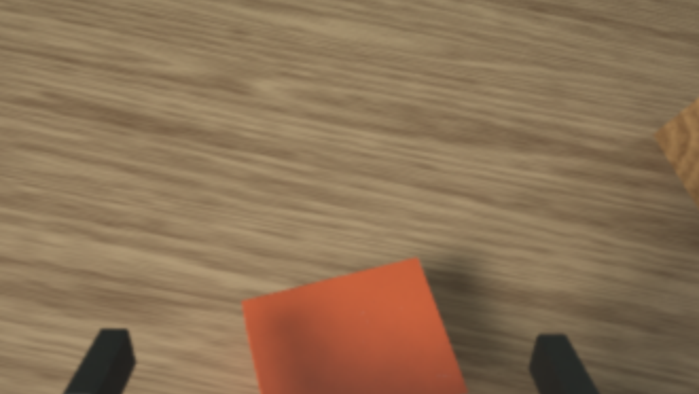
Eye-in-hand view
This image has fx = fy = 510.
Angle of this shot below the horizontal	62 degrees
